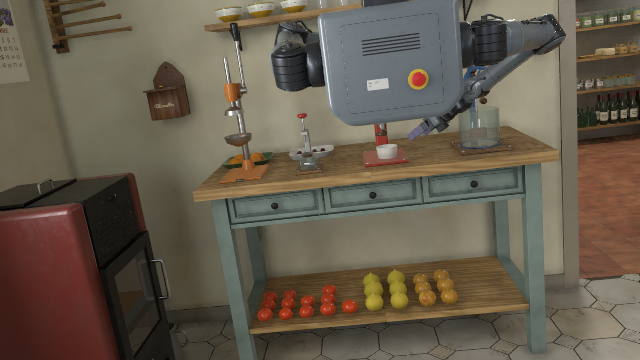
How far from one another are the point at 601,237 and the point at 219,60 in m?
2.478

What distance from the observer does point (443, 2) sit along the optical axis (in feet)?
3.900

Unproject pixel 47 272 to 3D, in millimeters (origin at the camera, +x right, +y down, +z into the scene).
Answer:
(-853, 290, 1643)

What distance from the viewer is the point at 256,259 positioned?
103.21 inches

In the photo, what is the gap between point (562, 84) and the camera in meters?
2.405

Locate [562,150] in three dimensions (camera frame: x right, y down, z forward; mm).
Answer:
(1145, -139, 2478)

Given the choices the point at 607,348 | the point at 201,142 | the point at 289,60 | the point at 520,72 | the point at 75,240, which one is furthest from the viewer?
the point at 201,142

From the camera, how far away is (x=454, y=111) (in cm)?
182.8

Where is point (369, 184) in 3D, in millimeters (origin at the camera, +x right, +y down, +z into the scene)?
(191, 17, 2030)

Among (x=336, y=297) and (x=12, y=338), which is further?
(x=336, y=297)

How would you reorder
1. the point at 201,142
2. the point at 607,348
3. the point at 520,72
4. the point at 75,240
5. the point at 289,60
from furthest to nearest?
1. the point at 201,142
2. the point at 520,72
3. the point at 607,348
4. the point at 75,240
5. the point at 289,60

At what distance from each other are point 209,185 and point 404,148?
839mm

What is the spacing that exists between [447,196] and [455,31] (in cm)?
92.6

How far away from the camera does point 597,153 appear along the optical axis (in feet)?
16.892

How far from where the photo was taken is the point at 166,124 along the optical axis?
2560 millimetres

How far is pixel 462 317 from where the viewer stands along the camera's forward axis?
2.504 meters

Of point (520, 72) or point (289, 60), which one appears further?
point (520, 72)

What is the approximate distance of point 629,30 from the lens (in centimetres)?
552.5

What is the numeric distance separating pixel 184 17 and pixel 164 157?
679mm

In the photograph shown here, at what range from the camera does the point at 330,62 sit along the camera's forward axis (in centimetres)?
123.4

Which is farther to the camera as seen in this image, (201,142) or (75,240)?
(201,142)

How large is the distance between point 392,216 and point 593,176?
2.671 metres

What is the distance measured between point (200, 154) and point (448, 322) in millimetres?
1442
